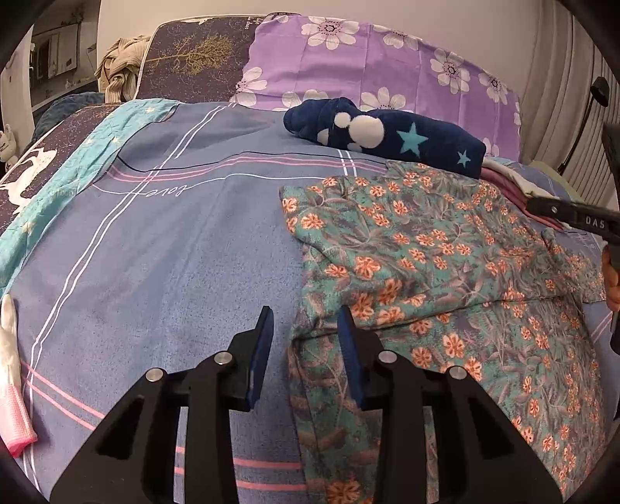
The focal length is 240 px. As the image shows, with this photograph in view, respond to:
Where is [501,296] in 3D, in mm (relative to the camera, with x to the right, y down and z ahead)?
(183, 41, 167)

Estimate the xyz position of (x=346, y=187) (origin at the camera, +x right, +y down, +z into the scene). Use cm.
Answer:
(4.3, -7.1, 25.4)

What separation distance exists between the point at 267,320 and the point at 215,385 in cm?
4.7

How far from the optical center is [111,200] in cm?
24.9

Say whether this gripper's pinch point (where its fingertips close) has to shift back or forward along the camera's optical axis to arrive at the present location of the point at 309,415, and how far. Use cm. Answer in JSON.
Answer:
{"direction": "back", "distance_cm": 2.4}

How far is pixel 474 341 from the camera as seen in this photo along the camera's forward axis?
14.3cm

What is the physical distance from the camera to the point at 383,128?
0.35m

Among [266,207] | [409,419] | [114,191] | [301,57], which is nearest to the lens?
[409,419]

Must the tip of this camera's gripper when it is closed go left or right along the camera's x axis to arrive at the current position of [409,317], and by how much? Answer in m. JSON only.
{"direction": "right", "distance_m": 0.067}

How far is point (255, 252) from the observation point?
192mm

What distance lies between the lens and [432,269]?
0.639 feet

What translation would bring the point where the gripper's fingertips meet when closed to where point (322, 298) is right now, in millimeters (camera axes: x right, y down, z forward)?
(10, -6, 19)

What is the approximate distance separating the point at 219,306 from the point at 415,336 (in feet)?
0.45

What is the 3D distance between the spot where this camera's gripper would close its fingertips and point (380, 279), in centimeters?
5.9

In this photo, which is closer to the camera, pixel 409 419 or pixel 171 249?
pixel 409 419

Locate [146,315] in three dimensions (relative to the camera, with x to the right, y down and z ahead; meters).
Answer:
(-0.121, 0.048, 0.145)

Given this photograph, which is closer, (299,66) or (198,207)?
(198,207)

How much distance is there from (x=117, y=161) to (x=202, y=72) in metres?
0.72

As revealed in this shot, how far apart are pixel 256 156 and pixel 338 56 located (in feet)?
2.62

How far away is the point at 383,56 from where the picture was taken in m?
0.72

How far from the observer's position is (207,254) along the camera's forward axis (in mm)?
188

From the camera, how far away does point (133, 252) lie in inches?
7.66

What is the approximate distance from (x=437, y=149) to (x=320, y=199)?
0.25 m

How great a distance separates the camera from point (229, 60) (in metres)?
0.70

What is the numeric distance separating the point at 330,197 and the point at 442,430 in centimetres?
21.9

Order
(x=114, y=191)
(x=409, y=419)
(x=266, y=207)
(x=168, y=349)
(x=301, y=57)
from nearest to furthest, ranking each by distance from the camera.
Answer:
(x=409, y=419)
(x=168, y=349)
(x=266, y=207)
(x=114, y=191)
(x=301, y=57)

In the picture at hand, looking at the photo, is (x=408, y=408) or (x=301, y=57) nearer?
(x=408, y=408)
